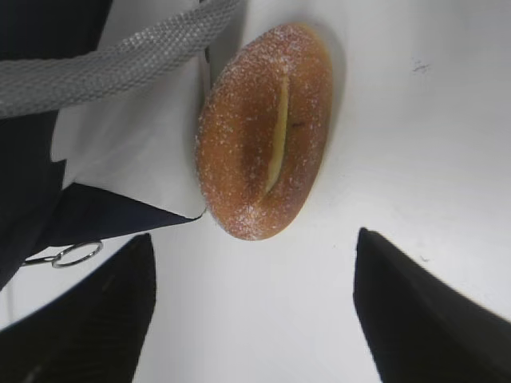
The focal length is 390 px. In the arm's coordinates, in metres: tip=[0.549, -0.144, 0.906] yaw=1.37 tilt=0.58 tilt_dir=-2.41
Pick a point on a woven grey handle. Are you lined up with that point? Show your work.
Woven grey handle: at (34, 85)
Where the gripper would land: (345, 203)
Gap right in the picture ≈ -0.052 m
Gap up in the picture ≈ 0.052 m
Picture right, in the arm's axes = (cos(yaw), sin(yaw)) = (cos(1.37), sin(1.37)) = (0.199, 0.980)
Picture up, in the arm's axes = (-sin(yaw), cos(yaw)) = (-0.980, 0.199)
Move = gap right × picture right + gap up × picture up = -0.052 × (0.199, 0.980) + 0.052 × (-0.980, 0.199) = (-0.061, -0.041) m
Goal = tip + move = (0.549, -0.144) + (-0.061, -0.041) = (0.488, -0.185) m
Length of the move = √((-0.061)² + (-0.041)²) = 0.073 m
Lined up (within 0.02 m)? 0.073 ≥ 0.02, so no
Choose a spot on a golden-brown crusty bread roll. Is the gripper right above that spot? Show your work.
Golden-brown crusty bread roll: at (265, 117)
Where the gripper would land: (345, 203)
Gap right in the picture ≈ -0.023 m
Gap up in the picture ≈ 0.046 m
Picture right, in the arm's axes = (cos(yaw), sin(yaw)) = (cos(1.37), sin(1.37)) = (0.199, 0.980)
Picture up, in the arm's axes = (-sin(yaw), cos(yaw)) = (-0.980, 0.199)
Move = gap right × picture right + gap up × picture up = -0.023 × (0.199, 0.980) + 0.046 × (-0.980, 0.199) = (-0.050, -0.013) m
Goal = tip + move = (0.549, -0.144) + (-0.050, -0.013) = (0.499, -0.157) m
Length of the move = √((-0.050)² + (-0.013)²) = 0.052 m
Lined up (within 0.02 m)? 0.052 ≥ 0.02, so no
